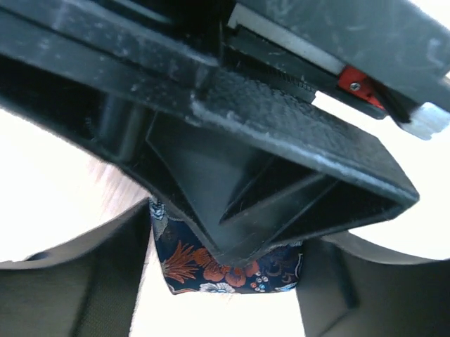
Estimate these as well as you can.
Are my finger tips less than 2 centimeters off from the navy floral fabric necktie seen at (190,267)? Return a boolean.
false

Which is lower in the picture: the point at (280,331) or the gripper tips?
the point at (280,331)

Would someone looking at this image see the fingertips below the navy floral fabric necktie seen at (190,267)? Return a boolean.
false

